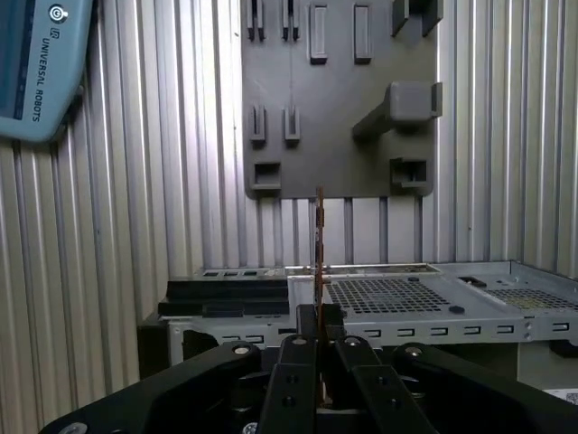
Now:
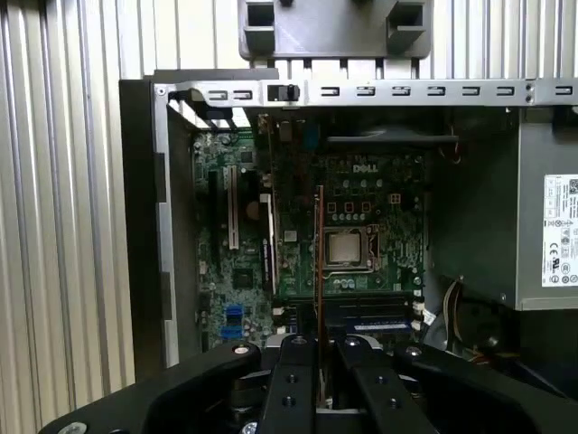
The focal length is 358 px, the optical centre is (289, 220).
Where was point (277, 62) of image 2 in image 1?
[283, 202]
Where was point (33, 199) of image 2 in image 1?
[47, 331]
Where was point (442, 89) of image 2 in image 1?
[444, 328]
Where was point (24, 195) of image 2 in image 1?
[38, 328]
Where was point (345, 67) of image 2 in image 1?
[350, 203]
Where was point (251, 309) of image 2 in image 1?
out of view
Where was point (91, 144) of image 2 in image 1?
[102, 279]
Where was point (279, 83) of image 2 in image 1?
[288, 327]
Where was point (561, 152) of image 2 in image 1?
[557, 368]
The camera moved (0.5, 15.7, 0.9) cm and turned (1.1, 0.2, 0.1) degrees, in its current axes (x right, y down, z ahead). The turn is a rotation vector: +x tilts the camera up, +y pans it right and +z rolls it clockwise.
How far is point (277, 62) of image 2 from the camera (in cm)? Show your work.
Same point in image 1: (283, 202)
Lens distortion: small
Corrected for the turn = (283, 202) rotated by (-1.1, -0.2, -0.1) degrees = (282, 209)
Shift in y = 209 − 62 = 147 px
Pixels from centre = 209 − 220 = -11 px
Depth = (focal length × move down − pixels from centre × move ahead) ÷ shift = (358 × 15.7 − (-11) × 0.9) ÷ 147 = (5620.6 − (-9.9)) ÷ 147 = 5630.5 ÷ 147 = 38.3 cm
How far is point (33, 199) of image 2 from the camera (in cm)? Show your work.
Same point in image 1: (47, 331)
Lens distortion: small
Corrected for the turn = (47, 331) rotated by (-1.1, -0.2, -0.1) degrees = (44, 339)
Shift in y = 339 − 199 = 140 px
Pixels from centre = 339 − 220 = 119 px
Depth = (focal length × move down − pixels from centre × move ahead) ÷ shift = (358 × 15.7 − 119 × 0.9) ÷ 140 = (5620.6 − 107.1) ÷ 140 = 5513.5 ÷ 140 = 39.4 cm
